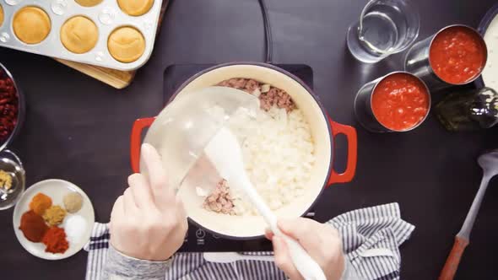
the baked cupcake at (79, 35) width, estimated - 2.5 inches
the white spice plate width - 5.7 inches
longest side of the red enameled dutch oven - 14.1 inches
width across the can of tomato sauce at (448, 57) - 3.8 inches
